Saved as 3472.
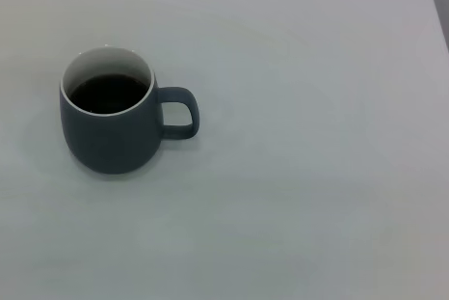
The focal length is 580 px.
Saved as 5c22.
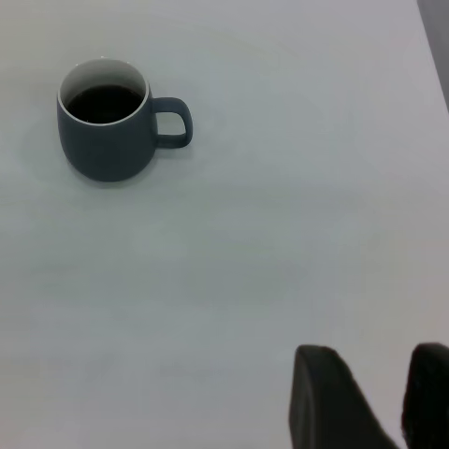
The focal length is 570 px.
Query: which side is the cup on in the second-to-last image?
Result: left
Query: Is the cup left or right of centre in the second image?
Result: left
